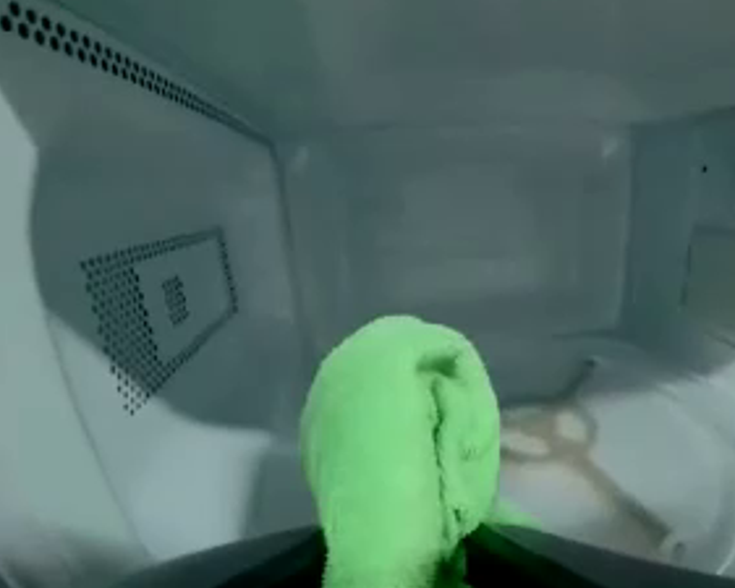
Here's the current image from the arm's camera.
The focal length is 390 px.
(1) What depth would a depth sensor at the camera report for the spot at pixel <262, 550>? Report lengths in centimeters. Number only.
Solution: 7.4
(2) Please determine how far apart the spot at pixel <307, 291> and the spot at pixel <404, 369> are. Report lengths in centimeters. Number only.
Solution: 21.8
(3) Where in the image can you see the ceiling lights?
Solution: Not found.
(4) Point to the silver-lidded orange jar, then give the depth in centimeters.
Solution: Silver-lidded orange jar not visible.
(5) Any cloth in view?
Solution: Yes.
